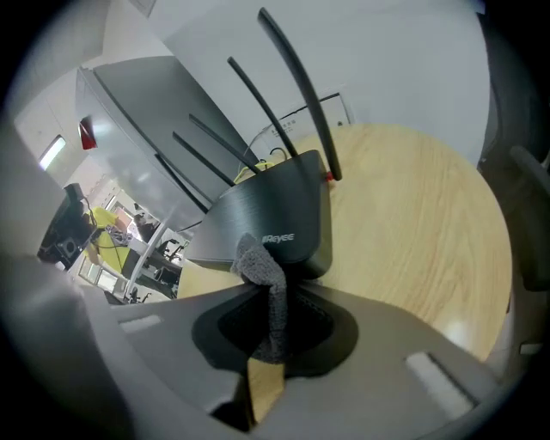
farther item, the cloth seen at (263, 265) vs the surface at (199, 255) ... the surface at (199, 255)
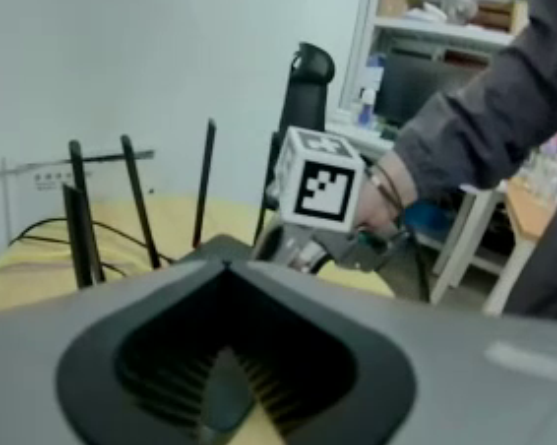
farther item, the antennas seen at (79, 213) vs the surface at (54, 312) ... the antennas seen at (79, 213)
